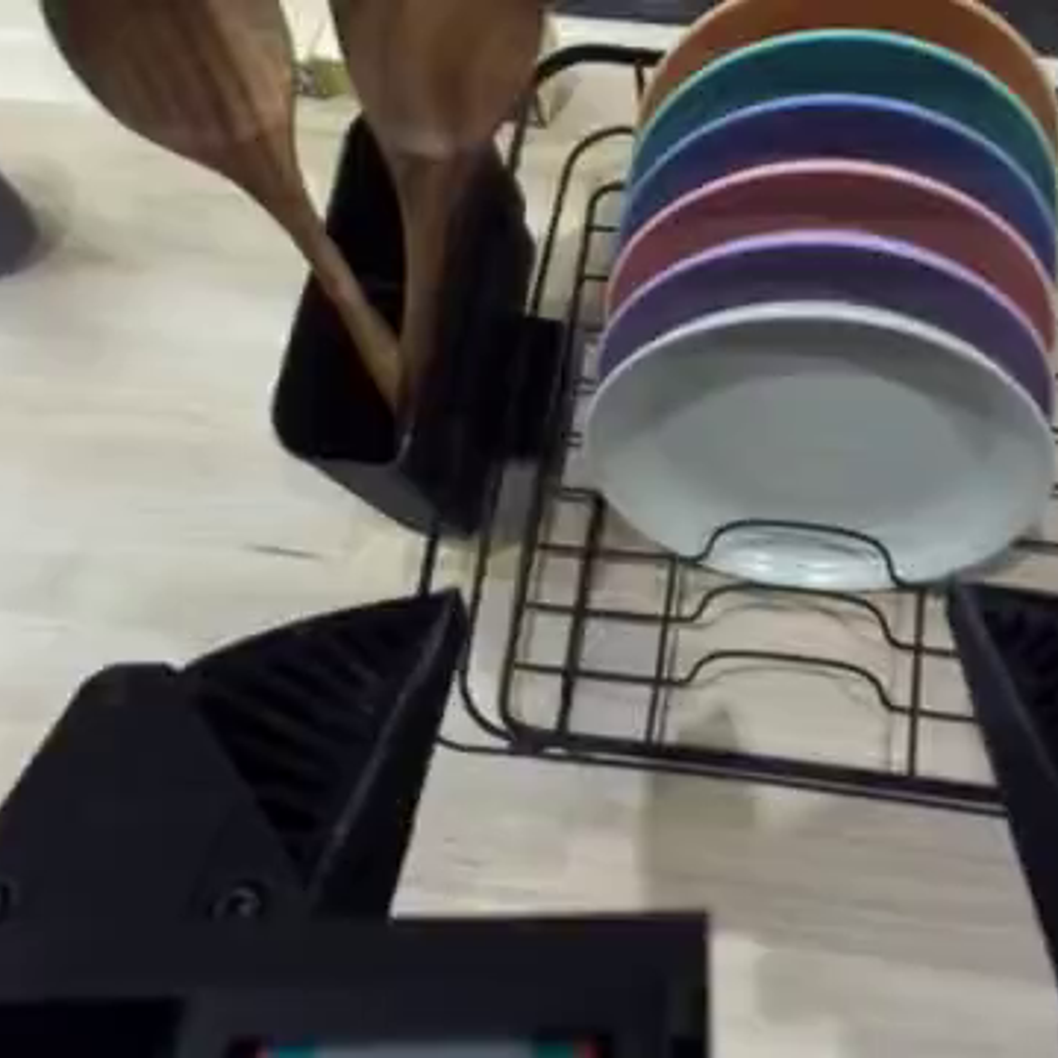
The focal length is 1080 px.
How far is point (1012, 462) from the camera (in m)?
0.40
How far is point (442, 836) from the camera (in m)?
0.46
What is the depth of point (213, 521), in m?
0.51
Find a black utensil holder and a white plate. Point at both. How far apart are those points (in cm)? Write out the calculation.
Black utensil holder: pixel (421, 465), depth ~ 39.2 cm
White plate: pixel (806, 412), depth ~ 40.7 cm
Difference across the image ~ 14.3 cm
Depth difference = 40.7 - 39.2 = 1.5 cm
Total distance = sqrt(difference across the image**2 + depth difference**2) = sqrt(14.3**2 + 1.5**2) = 14.4 cm
